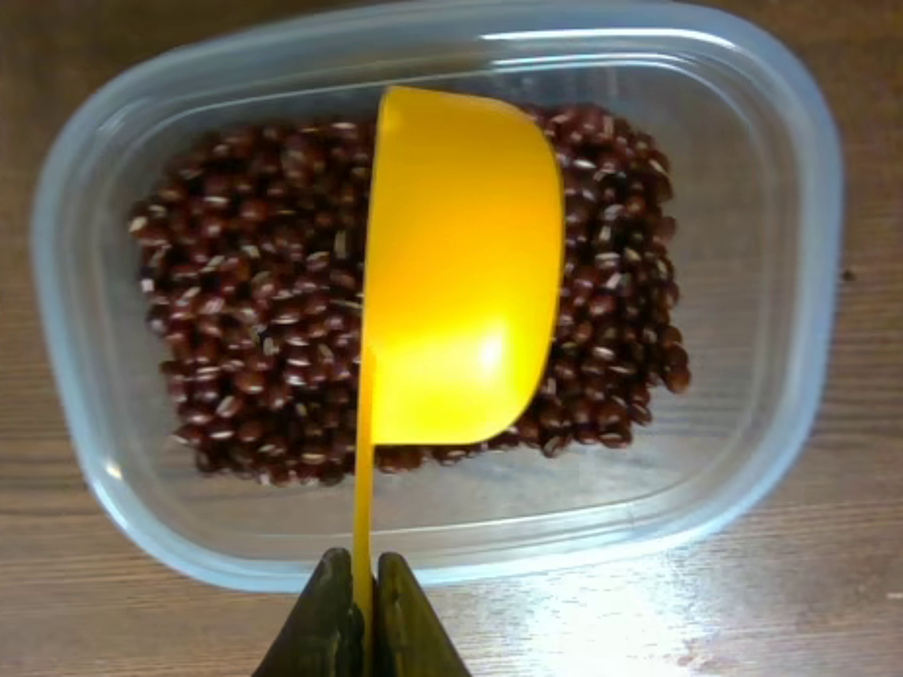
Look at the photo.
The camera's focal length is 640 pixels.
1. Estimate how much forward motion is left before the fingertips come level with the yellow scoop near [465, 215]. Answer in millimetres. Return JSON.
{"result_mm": 33}
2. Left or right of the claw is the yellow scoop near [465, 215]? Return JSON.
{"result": "right"}
